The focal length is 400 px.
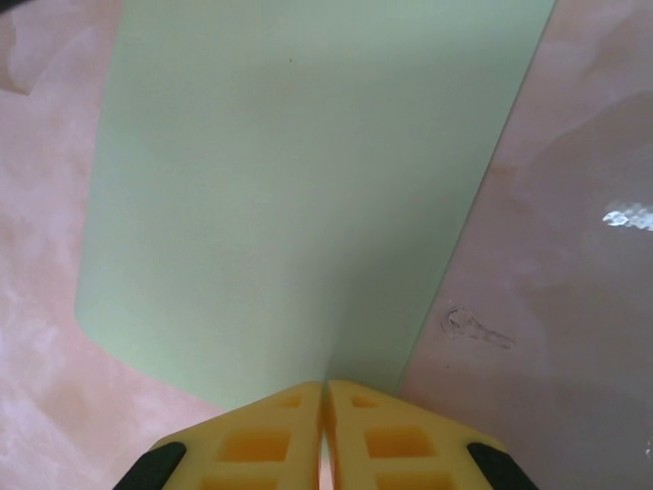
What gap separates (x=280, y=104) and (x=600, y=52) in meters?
0.06

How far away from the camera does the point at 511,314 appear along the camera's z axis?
0.07 meters

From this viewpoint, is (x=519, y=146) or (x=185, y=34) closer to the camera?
(x=519, y=146)

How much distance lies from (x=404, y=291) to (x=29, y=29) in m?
0.13

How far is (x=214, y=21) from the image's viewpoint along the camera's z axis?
90 millimetres

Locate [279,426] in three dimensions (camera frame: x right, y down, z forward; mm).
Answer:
(-8, 31, 70)

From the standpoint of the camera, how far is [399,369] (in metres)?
0.09

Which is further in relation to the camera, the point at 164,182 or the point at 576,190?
the point at 164,182

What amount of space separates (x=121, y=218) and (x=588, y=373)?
0.11 m

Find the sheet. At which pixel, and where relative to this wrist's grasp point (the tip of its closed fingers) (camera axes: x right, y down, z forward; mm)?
(296, 184), offset (-7, -50, -5)

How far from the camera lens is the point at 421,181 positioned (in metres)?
0.08

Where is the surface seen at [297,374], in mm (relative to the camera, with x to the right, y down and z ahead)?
(-7, 29, 95)

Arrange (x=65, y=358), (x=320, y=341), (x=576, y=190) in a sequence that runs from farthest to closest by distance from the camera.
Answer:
1. (x=65, y=358)
2. (x=320, y=341)
3. (x=576, y=190)

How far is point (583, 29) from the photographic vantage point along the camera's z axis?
6.5 cm

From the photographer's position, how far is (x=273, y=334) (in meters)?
0.10

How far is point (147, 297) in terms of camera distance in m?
0.11

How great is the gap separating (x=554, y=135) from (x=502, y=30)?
0.02m

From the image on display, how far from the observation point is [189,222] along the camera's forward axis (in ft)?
0.33
